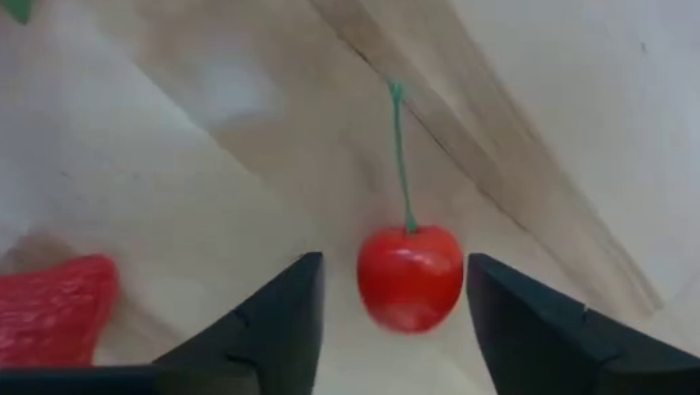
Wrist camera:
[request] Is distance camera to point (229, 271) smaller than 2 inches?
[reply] no
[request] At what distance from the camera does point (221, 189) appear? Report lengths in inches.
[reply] That's 4.1 inches.
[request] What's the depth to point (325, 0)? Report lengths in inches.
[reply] Point (325, 0) sits about 3.6 inches away.
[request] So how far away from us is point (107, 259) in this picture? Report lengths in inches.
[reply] I'd say 4.2 inches.
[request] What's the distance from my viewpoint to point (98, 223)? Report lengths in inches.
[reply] 4.1 inches, roughly.
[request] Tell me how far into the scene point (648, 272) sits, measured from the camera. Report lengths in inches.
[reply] Somewhere near 4.7 inches.
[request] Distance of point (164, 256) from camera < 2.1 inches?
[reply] no
